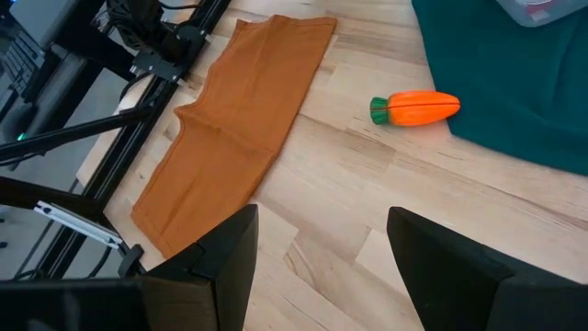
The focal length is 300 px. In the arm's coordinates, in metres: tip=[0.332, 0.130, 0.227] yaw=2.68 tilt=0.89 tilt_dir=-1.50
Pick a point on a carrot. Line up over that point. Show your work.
Carrot: pixel (418, 107)
Where the gripper would land: (428, 261)
Error right in the picture ≈ 0.019 m (measured in the arm's xy plane; from this camera angle, the point appears left of the landing spot)
Error up in the picture ≈ 0.153 m
Picture right, in the arm's axes = (cos(yaw), sin(yaw)) = (cos(2.68), sin(2.68)) = (-0.895, 0.445)
Picture up, in the arm's axes = (-sin(yaw), cos(yaw)) = (-0.445, -0.895)
Move = error right · picture right + error up · picture up = 0.019 · (-0.895, 0.445) + 0.153 · (-0.445, -0.895) = (-0.085, -0.128) m
Target = tip + move = (0.332, 0.130) + (-0.085, -0.128) = (0.247, 0.002) m
Length of the move = √((-0.085)² + (-0.128)²) = 0.154 m
Lined up before moving (within 0.02 m)? 0.154 ≥ 0.02, so no
